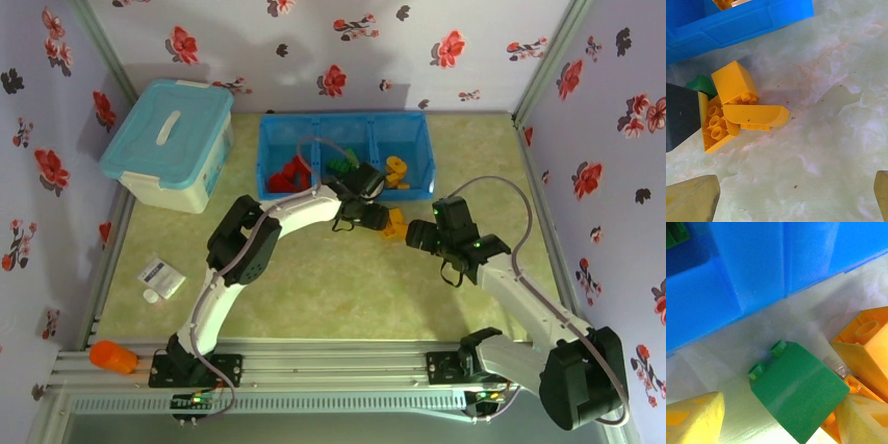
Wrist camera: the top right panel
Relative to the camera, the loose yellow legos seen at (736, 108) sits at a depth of 18.1 centimeters.
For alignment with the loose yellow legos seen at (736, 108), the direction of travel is left.
